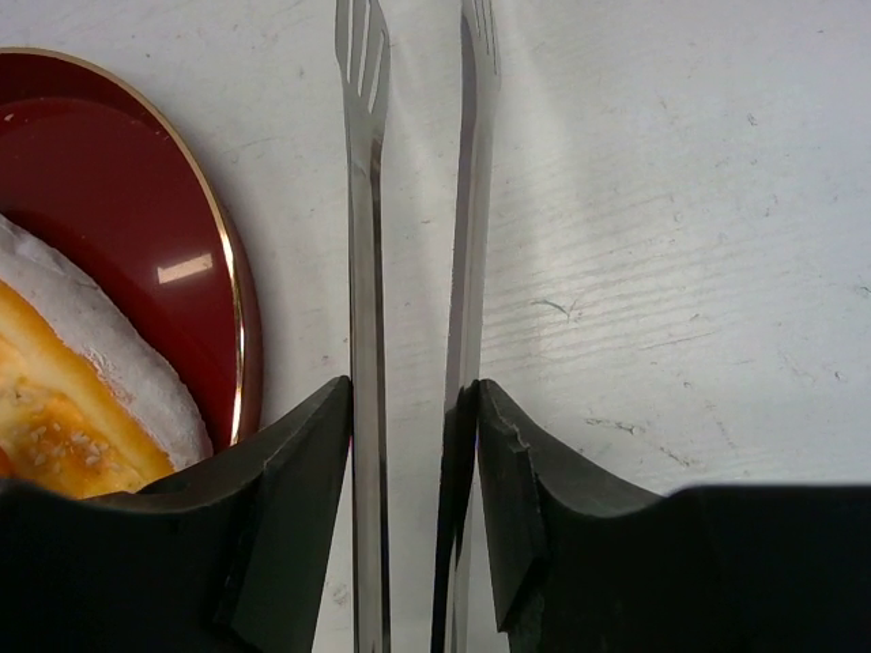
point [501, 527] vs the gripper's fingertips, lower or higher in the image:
lower
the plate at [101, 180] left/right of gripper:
left
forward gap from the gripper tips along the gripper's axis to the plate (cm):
13.0
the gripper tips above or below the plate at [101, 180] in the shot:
below
